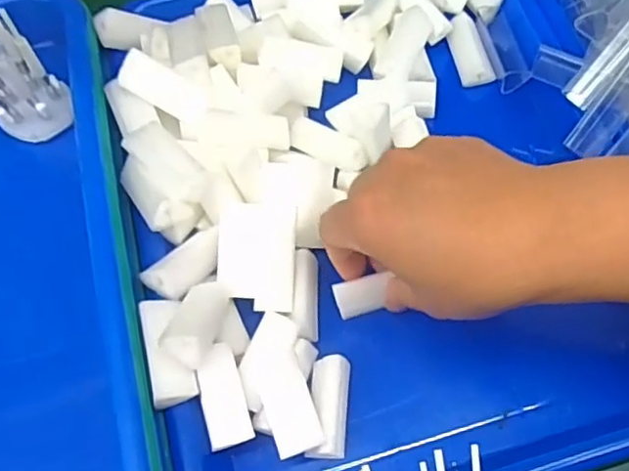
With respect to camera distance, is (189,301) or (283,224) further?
(283,224)

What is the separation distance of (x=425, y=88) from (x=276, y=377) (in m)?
0.19

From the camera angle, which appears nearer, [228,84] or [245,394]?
[245,394]

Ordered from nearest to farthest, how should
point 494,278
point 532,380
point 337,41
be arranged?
point 494,278 < point 532,380 < point 337,41

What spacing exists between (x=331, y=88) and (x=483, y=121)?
0.09 metres

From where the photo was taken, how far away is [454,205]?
0.756ft

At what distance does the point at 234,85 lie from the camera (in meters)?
0.35

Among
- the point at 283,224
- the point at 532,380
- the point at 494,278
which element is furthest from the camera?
the point at 283,224

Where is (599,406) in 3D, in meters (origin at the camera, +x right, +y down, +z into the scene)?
(0.135, 0.081, 0.278)

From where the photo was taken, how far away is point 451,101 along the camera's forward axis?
382mm

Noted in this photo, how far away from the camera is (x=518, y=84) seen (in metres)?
0.37

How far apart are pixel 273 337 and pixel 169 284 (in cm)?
5.4

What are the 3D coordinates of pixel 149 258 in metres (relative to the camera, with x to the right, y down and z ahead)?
(-0.081, 0.012, 0.327)

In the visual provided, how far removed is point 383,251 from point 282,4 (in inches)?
8.12

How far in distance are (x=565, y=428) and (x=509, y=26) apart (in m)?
0.24

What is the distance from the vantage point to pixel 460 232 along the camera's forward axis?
0.22 meters

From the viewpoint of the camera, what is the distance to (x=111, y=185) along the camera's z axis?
322mm

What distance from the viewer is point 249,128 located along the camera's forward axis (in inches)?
13.39

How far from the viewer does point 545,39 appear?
0.37m

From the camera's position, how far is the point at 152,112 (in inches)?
13.77

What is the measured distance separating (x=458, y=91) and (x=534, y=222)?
192mm

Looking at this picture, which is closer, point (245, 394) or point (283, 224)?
point (245, 394)

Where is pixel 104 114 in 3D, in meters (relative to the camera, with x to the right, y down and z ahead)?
(-0.106, -0.061, 0.347)
